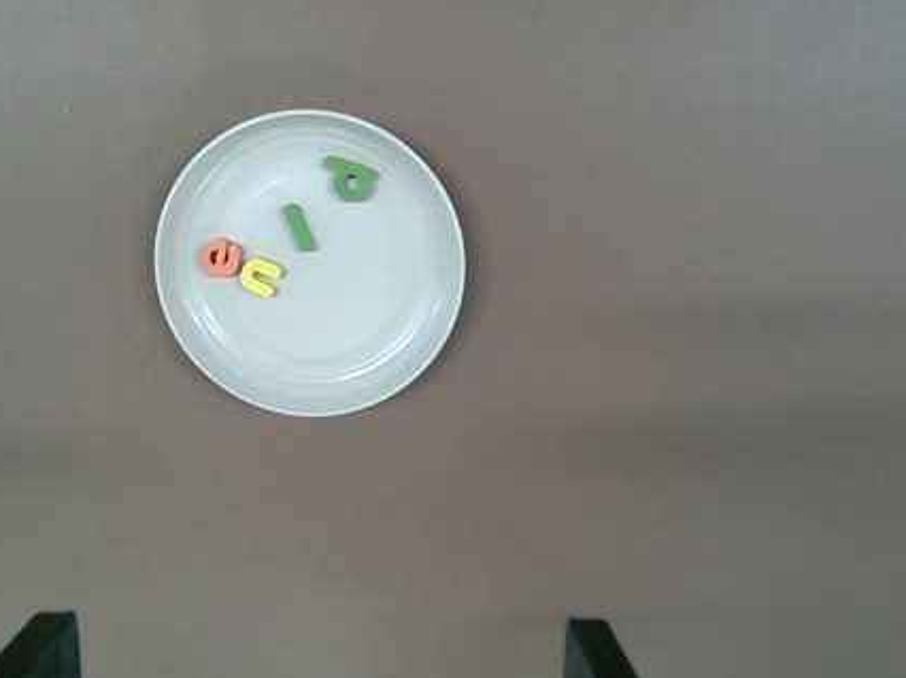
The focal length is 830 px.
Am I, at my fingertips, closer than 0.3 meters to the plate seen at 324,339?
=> No.
